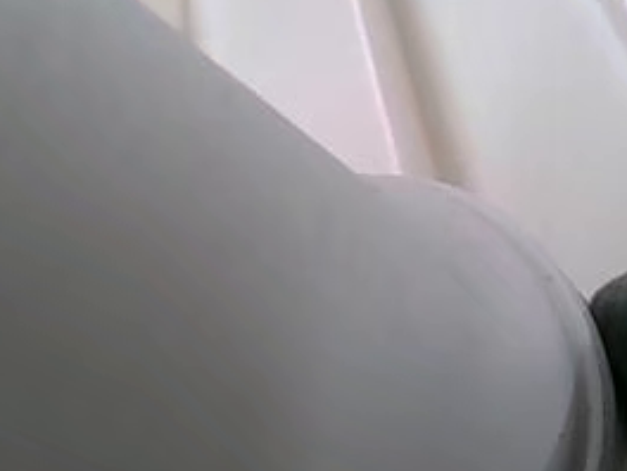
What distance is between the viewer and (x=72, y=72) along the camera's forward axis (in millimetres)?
58

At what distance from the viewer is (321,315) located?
6.1 cm

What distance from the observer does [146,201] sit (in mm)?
61

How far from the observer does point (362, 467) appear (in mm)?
63

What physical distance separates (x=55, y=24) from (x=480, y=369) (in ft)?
0.12

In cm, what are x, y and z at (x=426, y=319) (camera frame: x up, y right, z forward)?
(-0.6, 0.8, 6.8)

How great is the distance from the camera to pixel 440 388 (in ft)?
0.22

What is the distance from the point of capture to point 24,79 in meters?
0.06

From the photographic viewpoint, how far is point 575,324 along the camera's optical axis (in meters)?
0.08

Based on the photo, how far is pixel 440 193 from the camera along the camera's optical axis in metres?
0.09

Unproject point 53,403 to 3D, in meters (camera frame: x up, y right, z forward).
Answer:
(-0.010, -0.016, 0.057)

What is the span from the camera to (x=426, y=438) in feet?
0.22

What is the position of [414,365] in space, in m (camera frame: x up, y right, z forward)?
(-0.009, 0.007, 0.066)
